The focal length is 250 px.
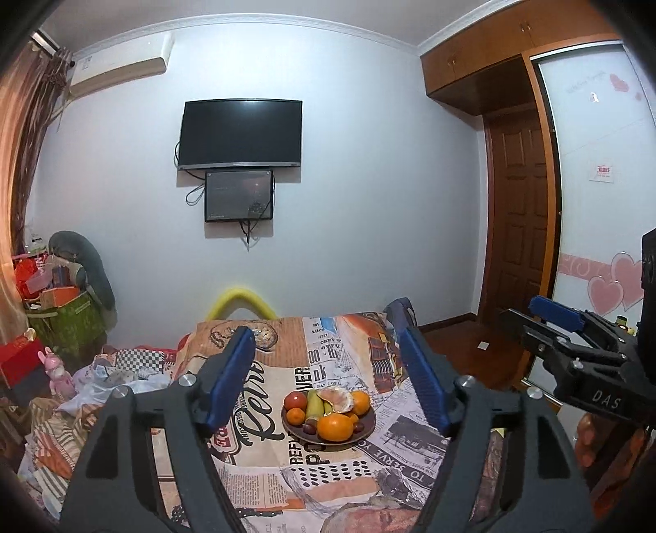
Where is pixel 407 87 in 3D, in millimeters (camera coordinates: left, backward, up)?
(-619, -1551, 1382)

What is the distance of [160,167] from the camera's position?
1160 mm

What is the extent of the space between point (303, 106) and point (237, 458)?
5.550ft

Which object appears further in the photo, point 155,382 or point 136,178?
point 136,178

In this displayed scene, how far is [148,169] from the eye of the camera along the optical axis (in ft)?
3.72

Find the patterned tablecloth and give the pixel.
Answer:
(287, 484)

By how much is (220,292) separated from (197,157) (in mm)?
798

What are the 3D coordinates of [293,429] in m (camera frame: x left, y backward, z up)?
(0.067, -0.404, -0.315)

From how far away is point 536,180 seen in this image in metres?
1.38

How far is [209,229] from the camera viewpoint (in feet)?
4.37

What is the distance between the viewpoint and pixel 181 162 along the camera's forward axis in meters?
1.15

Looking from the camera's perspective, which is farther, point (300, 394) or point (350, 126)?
point (350, 126)

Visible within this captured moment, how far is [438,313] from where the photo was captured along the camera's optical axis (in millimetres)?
2026

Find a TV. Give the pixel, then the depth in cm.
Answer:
(241,133), 122.6 cm

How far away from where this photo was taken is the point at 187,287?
52.78 inches

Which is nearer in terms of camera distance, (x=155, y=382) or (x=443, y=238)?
(x=155, y=382)

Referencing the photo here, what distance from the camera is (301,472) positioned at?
0.31 meters

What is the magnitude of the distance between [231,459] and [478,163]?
2.57m

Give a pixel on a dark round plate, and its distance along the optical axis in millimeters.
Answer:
(367, 431), 399 millimeters

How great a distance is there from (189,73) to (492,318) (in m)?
3.08

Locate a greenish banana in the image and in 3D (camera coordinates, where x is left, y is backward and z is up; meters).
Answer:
(315, 403), at (0.028, -0.464, -0.287)
